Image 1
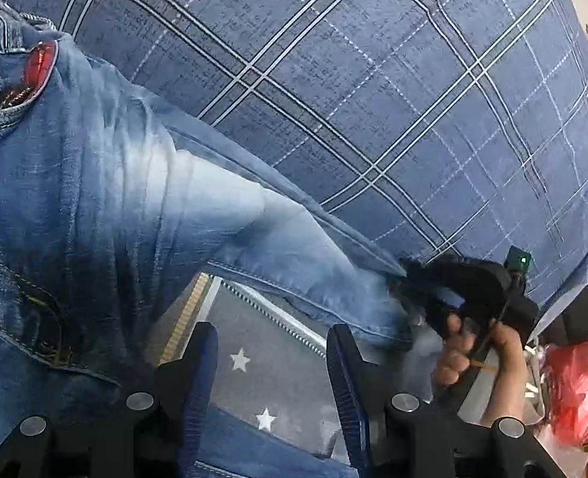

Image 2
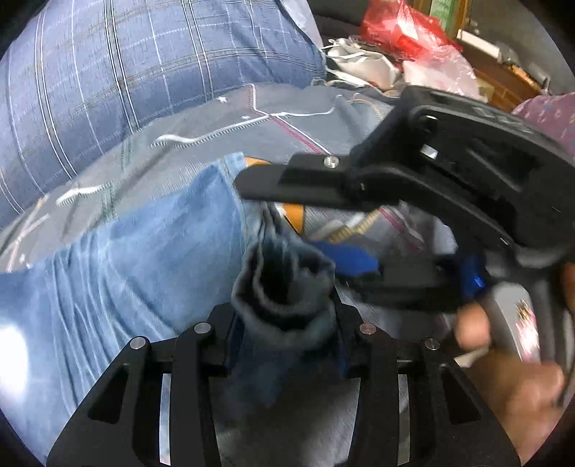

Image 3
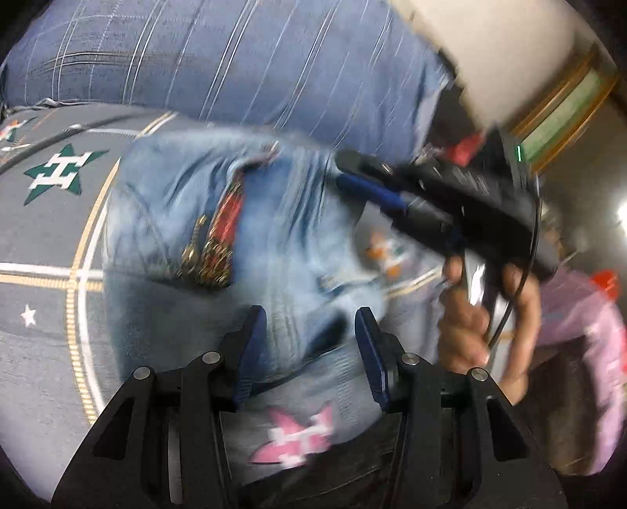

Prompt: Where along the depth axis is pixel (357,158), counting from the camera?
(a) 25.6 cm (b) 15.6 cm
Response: (b)

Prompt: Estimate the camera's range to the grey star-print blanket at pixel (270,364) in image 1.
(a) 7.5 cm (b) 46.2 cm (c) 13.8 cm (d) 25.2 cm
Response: (d)

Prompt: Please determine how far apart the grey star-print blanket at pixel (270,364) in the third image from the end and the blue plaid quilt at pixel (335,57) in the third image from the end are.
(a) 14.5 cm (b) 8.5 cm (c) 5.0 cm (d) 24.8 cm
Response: (d)

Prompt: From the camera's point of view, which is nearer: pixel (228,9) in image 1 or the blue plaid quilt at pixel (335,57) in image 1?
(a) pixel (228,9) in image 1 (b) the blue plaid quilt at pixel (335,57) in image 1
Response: (a)

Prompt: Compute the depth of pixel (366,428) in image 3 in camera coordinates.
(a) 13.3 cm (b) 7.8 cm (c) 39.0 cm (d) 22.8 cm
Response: (d)

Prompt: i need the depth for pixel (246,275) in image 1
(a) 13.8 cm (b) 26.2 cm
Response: (b)

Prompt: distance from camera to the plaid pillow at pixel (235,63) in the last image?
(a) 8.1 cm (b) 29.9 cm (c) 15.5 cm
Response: (b)

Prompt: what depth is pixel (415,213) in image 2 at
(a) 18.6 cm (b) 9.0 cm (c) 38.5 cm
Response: (a)

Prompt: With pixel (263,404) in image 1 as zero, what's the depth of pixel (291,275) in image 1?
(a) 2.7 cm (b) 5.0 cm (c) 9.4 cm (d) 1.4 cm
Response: (b)

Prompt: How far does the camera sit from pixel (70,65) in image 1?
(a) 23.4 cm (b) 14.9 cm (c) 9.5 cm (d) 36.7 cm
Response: (b)

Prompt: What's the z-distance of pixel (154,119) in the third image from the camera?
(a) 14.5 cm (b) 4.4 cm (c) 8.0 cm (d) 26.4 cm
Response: (d)

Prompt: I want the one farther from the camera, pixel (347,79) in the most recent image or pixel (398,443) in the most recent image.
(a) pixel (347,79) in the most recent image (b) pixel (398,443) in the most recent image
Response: (a)

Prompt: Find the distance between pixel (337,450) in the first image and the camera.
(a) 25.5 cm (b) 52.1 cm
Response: (a)

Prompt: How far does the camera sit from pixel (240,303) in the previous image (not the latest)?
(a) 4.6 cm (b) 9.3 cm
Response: (b)

